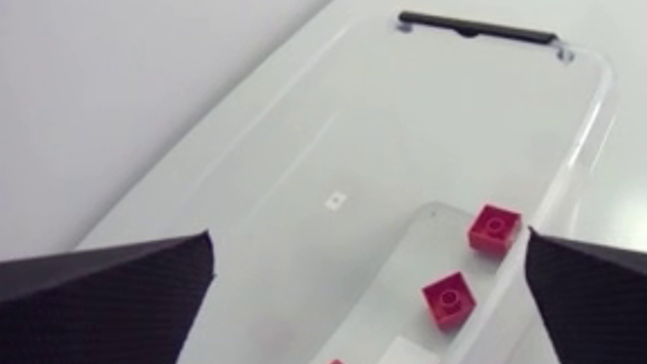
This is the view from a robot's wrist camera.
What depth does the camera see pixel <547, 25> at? 51.9 cm
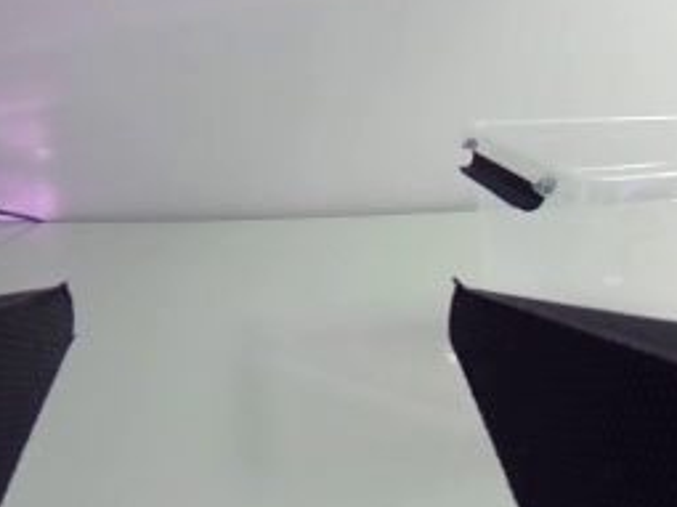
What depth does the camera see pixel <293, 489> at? 33.5 cm
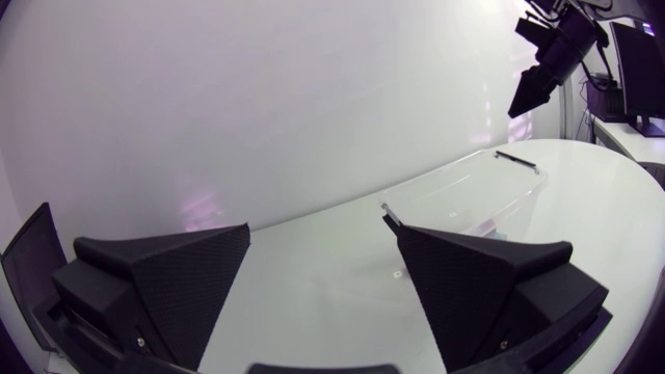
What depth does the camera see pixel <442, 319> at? 6.9 cm
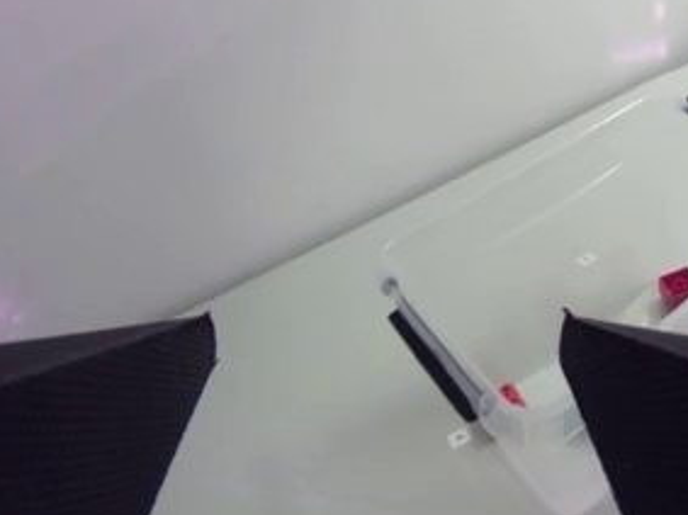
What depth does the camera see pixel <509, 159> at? 74.2 cm
